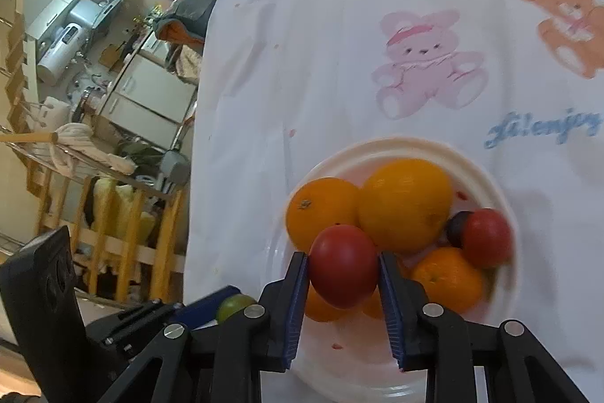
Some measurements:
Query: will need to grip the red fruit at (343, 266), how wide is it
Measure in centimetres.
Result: 2.8 cm
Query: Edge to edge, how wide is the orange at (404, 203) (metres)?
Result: 0.056 m
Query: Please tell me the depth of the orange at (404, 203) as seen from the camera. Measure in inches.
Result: 5.9 in
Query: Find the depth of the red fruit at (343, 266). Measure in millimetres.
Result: 105 mm
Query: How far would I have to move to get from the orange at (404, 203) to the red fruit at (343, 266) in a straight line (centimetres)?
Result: 6.1 cm
